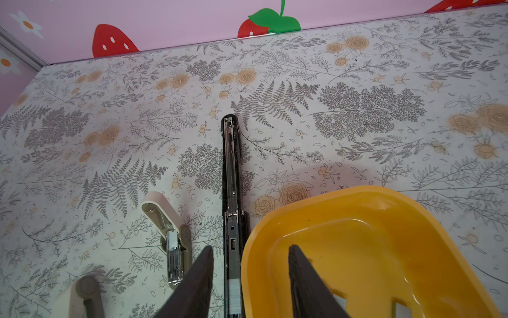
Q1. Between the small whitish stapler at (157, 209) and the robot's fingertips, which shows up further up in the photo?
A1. the small whitish stapler at (157, 209)

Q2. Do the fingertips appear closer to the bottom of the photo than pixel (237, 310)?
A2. no

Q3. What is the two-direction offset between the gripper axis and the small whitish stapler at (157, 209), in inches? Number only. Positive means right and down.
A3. [-4.0, 2.1]

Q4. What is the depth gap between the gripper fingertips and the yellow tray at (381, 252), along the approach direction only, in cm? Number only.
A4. 6.1

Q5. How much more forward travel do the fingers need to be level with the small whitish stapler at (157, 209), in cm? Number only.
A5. 9.0

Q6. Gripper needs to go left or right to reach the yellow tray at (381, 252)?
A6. right

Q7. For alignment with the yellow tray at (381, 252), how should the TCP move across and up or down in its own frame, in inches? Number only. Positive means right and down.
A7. [5.5, 3.3]

